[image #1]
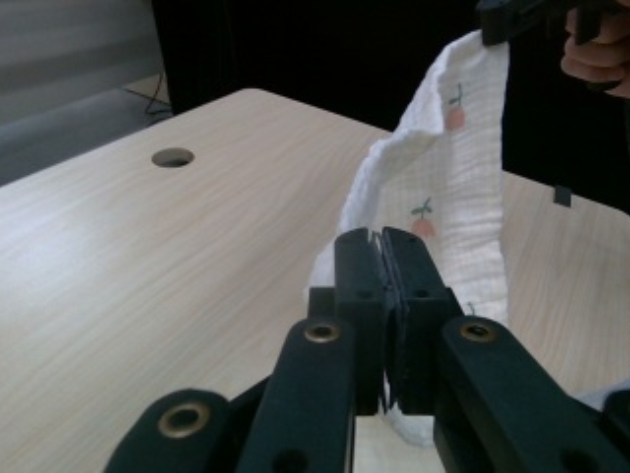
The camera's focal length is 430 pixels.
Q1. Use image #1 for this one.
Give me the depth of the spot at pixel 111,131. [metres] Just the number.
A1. 1.853

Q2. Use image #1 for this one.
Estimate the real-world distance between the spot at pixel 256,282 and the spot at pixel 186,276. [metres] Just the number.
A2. 0.062

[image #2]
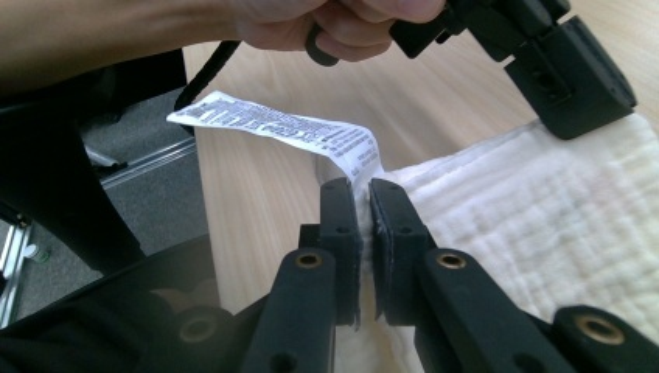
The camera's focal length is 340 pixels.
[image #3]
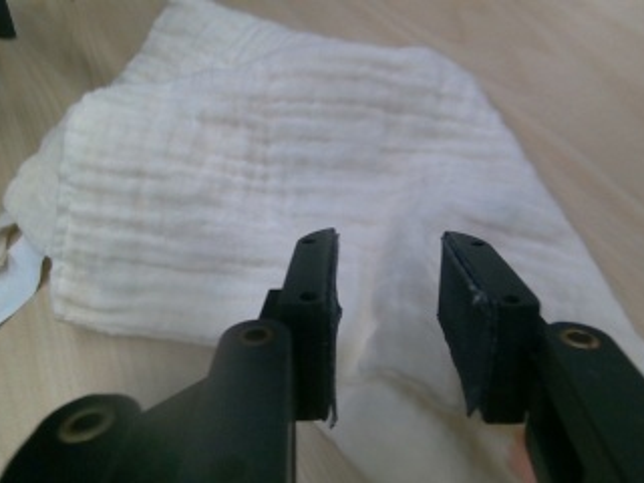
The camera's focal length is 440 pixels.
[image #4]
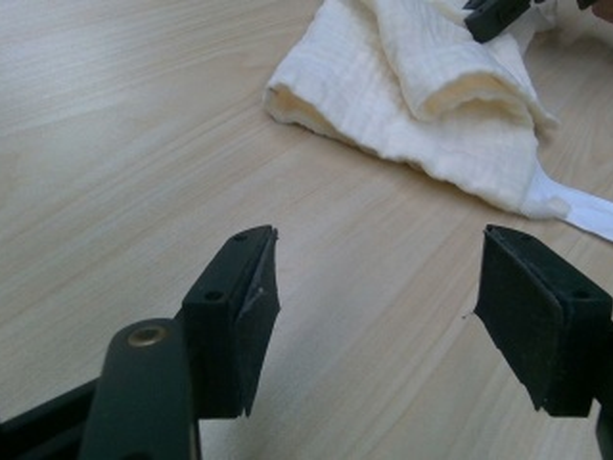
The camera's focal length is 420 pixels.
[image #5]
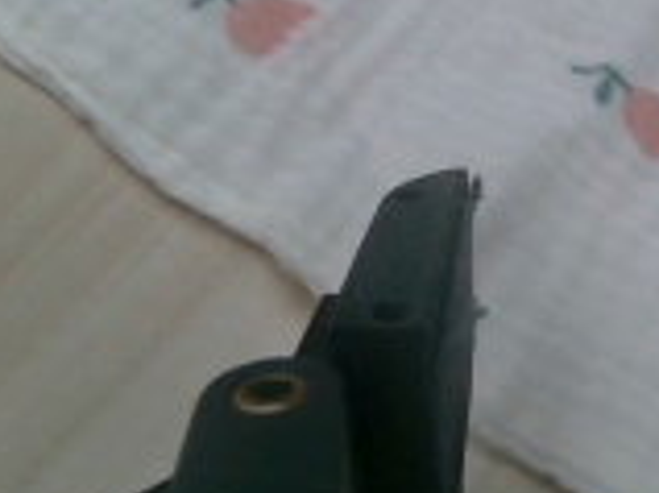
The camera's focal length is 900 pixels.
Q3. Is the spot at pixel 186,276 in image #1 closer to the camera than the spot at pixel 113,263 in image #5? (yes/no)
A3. No.

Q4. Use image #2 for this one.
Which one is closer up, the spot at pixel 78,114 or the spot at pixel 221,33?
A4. spot at pixel 221,33

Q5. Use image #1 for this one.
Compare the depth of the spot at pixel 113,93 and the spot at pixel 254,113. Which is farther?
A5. spot at pixel 113,93

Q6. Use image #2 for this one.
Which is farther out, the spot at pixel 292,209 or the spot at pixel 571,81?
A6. spot at pixel 292,209

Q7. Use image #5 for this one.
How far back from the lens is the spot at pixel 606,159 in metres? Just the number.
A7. 0.170

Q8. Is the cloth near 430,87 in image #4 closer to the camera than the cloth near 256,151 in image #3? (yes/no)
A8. No.

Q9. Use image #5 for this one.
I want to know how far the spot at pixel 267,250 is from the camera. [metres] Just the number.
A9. 0.168

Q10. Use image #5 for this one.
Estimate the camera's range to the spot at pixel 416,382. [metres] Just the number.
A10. 0.074

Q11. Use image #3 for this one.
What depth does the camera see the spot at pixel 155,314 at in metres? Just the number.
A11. 0.160

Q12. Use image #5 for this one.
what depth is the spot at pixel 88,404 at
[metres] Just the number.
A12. 0.159

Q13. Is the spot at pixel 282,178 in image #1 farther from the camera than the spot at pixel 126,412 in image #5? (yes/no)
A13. Yes.

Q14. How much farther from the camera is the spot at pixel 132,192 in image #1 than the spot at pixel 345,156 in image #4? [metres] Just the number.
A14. 0.263

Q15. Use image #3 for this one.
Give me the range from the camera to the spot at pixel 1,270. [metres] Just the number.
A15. 0.193

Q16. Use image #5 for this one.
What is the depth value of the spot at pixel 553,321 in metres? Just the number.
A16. 0.157

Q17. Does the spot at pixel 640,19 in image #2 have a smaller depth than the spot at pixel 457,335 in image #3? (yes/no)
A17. No.

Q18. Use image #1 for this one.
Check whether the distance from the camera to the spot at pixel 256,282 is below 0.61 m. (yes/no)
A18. Yes.

